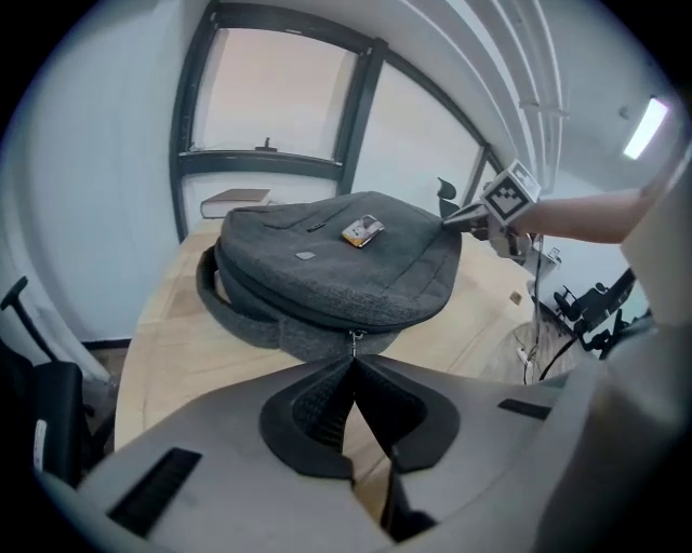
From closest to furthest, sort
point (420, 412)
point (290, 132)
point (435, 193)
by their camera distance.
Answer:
point (420, 412), point (290, 132), point (435, 193)

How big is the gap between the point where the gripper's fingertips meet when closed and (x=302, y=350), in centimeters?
5.6

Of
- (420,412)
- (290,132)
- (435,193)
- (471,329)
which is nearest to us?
(420,412)

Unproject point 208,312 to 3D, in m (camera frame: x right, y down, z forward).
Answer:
(-0.142, 0.037, 0.133)

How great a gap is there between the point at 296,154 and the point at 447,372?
100.5 centimetres

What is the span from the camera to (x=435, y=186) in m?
1.223

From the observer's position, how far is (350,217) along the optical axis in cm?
31.9

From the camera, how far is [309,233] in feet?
0.886

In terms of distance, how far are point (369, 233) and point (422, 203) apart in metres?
1.305

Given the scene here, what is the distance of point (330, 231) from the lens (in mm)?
285

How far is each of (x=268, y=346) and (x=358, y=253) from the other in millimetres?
180

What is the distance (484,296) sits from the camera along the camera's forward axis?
10.92 inches

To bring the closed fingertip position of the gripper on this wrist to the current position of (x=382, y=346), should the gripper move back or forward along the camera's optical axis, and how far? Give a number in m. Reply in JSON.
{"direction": "forward", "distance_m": 0.038}

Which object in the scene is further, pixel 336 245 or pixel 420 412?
pixel 336 245

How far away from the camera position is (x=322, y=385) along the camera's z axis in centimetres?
6.6

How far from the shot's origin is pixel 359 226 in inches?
10.48

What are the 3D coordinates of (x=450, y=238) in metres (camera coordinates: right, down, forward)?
(0.203, -0.077, 0.290)

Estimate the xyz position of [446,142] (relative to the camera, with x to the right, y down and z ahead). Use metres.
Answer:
(0.818, -1.130, 1.011)

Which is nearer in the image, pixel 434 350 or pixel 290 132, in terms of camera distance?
pixel 434 350

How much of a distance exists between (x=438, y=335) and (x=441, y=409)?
0.155 metres

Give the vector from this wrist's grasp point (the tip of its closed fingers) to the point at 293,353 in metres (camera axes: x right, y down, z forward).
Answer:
(-0.054, 0.013, 0.018)

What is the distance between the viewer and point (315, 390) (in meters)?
0.061

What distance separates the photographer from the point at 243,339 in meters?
0.124

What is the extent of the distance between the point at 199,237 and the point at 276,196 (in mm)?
672

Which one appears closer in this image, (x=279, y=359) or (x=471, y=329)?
(x=279, y=359)

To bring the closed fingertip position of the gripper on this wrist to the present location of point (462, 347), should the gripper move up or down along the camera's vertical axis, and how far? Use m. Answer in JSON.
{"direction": "down", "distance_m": 0.031}

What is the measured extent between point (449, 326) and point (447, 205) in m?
1.358
